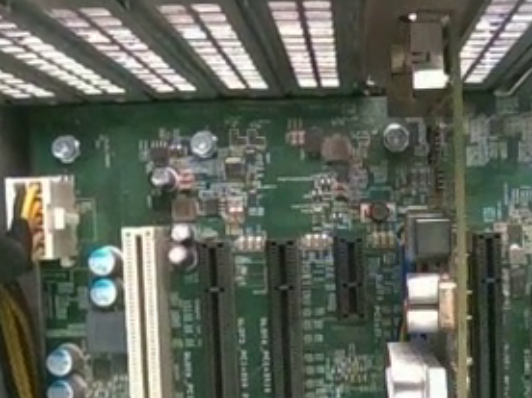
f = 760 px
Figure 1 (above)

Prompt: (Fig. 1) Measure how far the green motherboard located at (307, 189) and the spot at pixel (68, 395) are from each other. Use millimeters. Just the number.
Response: 95

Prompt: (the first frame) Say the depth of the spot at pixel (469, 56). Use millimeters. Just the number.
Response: 186

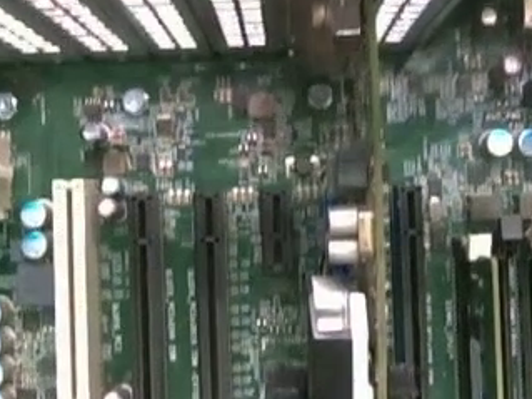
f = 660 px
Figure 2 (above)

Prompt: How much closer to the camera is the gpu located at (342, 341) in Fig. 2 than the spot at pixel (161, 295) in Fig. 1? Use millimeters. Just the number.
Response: 106

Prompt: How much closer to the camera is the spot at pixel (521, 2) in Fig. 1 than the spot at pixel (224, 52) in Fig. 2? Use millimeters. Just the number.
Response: 68

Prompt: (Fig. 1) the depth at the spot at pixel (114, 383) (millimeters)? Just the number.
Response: 239

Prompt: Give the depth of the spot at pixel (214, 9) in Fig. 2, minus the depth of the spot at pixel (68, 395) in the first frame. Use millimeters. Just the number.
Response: -65

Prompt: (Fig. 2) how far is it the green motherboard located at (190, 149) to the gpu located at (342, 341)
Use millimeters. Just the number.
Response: 104

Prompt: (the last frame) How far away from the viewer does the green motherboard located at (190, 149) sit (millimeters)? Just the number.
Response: 213

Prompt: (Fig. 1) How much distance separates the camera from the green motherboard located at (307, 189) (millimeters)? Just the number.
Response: 235

